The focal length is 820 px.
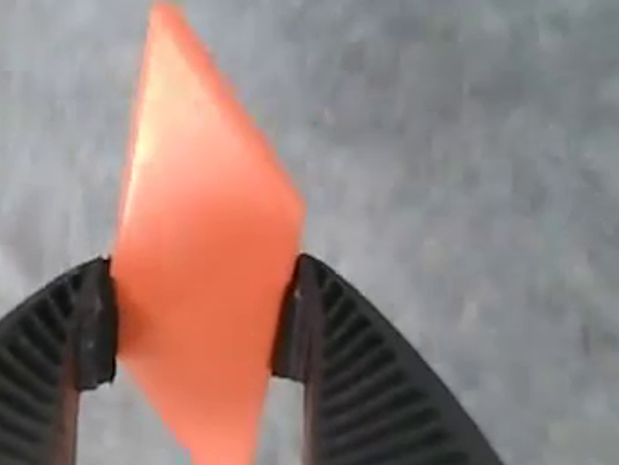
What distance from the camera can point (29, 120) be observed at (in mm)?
192

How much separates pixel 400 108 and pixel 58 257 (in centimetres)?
9.4

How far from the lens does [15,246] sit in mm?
201

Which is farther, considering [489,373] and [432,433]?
[489,373]

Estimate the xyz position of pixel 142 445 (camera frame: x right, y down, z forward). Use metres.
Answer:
(-0.045, 0.057, 0.224)

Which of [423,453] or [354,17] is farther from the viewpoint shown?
[354,17]

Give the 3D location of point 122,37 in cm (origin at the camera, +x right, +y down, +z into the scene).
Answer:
(-4.4, -4.6, 19.0)

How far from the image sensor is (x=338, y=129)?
207 millimetres

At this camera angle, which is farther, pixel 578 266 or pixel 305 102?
pixel 578 266

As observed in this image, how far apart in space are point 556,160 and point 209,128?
12.5 cm

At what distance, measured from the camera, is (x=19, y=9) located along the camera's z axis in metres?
0.184

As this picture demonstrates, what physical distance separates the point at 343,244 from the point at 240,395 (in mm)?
90

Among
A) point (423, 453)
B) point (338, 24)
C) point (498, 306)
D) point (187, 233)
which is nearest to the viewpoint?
point (423, 453)

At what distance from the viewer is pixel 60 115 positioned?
0.193m

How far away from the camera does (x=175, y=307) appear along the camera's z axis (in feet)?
0.419

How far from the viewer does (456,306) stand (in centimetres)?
22.8

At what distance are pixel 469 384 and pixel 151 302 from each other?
0.130 metres

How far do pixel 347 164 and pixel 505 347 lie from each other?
0.223ft

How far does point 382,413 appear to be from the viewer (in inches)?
3.92

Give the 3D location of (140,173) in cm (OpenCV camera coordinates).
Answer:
(-2.6, -0.9, 12.4)

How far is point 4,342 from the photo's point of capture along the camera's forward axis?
0.107m

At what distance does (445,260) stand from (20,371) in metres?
0.142

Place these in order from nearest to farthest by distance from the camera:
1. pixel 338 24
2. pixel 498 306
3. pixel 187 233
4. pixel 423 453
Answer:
pixel 423 453 → pixel 187 233 → pixel 338 24 → pixel 498 306
